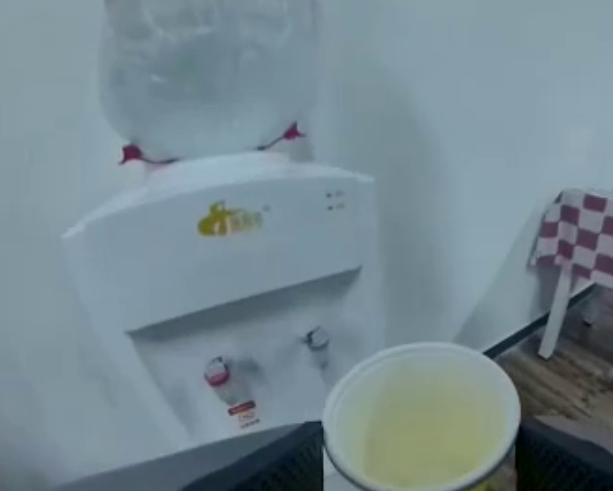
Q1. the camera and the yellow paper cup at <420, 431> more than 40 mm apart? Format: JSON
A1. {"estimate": true}

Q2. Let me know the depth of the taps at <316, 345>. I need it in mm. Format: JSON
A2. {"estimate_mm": 289}

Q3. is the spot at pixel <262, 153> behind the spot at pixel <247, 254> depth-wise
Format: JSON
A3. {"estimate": true}

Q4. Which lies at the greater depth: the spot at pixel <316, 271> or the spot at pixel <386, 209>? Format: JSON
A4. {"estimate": "spot at pixel <386, 209>"}

